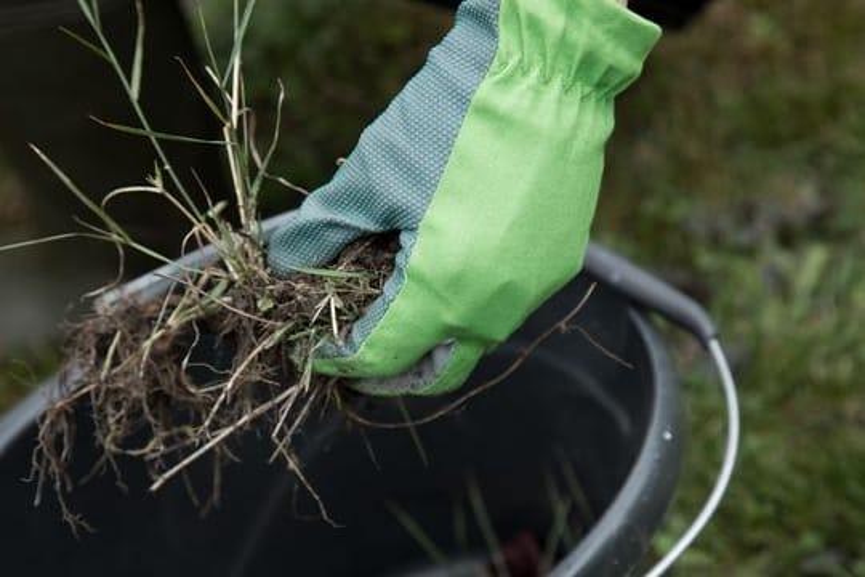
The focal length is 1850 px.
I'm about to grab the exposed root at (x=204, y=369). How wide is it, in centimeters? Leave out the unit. 11
